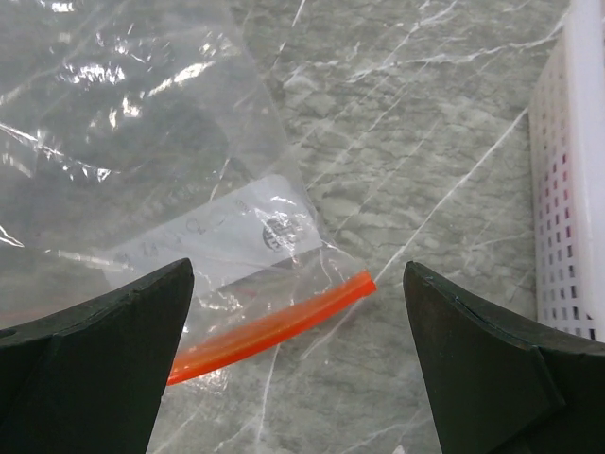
[request] Report the depth value at the point at (x=523, y=91). No need to be exact.
[reply] about 28 cm
[request] Please estimate how far the point at (x=394, y=50) lies from the zip-top bag near (x=142, y=123). No need to be exact.
[reply] about 20 cm
[request] The point at (x=157, y=387) or the zip-top bag near (x=142, y=123): which one is farther away from the camera?
[reply] the zip-top bag near (x=142, y=123)
[request] Give me the direct distance from the point at (x=326, y=167) to the point at (x=523, y=91). No need to be exact.
[reply] about 16 cm
